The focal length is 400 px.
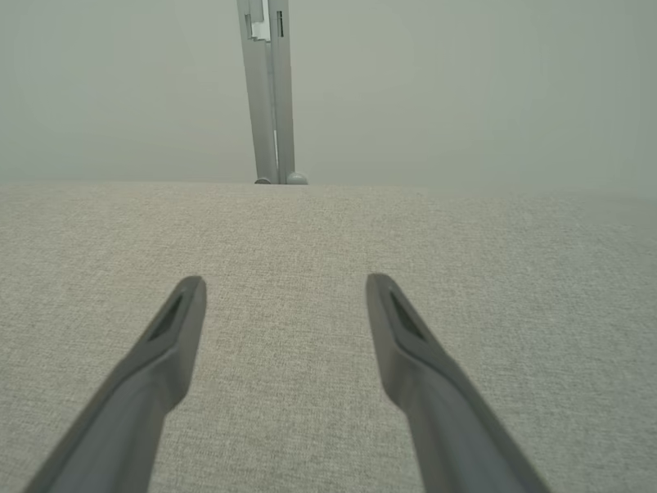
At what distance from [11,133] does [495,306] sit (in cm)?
91.2

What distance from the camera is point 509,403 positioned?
208 mm

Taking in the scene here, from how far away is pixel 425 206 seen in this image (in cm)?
38.3

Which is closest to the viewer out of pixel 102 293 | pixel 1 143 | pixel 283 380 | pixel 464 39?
pixel 283 380

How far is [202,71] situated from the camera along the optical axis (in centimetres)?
64.9

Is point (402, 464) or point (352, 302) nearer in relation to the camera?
point (402, 464)

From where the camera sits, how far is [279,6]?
0.601 metres

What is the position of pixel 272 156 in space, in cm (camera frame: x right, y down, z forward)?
(-10.1, -16.2, 72.9)

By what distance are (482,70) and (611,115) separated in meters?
0.202

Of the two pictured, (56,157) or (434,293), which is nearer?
(434,293)

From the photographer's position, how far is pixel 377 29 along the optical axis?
0.610m

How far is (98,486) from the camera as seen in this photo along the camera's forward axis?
0.053 meters

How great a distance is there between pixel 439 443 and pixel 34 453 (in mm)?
197

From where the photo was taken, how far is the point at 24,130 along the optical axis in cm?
72.2

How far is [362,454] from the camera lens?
0.181 m

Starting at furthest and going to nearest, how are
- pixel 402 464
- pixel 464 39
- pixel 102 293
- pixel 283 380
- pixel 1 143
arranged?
pixel 1 143, pixel 464 39, pixel 102 293, pixel 283 380, pixel 402 464

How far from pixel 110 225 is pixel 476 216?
0.320 metres

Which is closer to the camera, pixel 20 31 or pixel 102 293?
pixel 102 293

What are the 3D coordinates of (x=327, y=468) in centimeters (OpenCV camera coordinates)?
(0.0, 9.7, 17.5)

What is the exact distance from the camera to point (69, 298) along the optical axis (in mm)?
255

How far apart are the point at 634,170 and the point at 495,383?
640 mm

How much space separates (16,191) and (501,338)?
20.14 inches

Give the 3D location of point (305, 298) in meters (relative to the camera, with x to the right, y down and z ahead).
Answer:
(-0.015, 0.034, 0.261)
